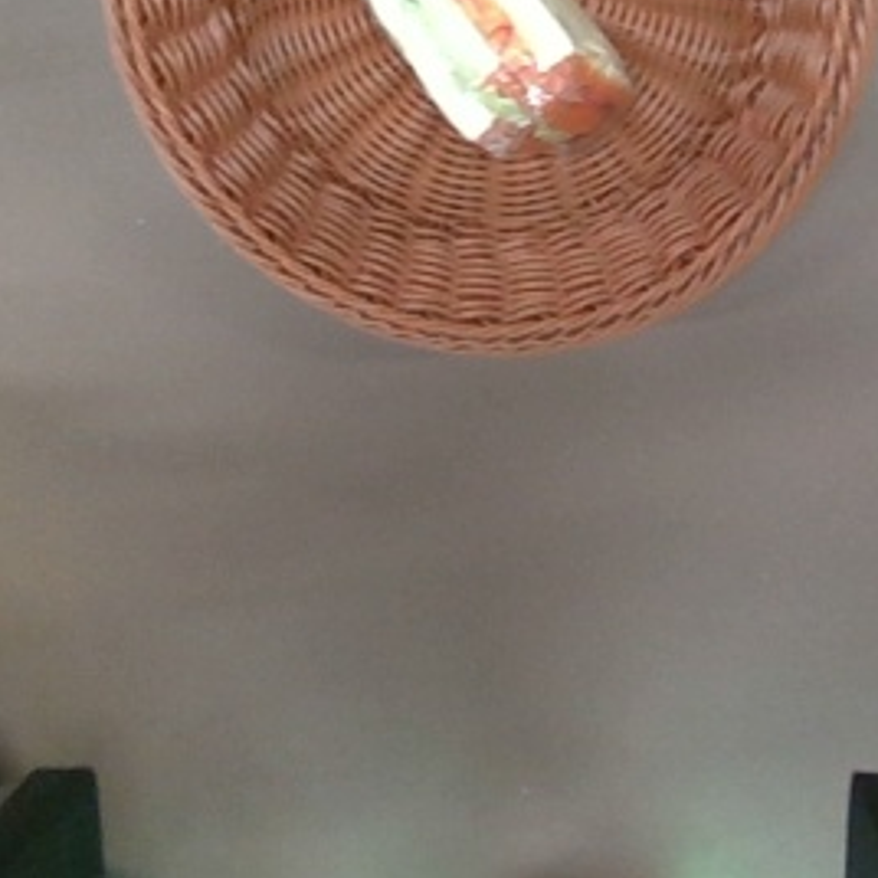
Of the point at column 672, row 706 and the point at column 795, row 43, the point at column 795, row 43 is higher.
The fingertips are 419 mm off the table.
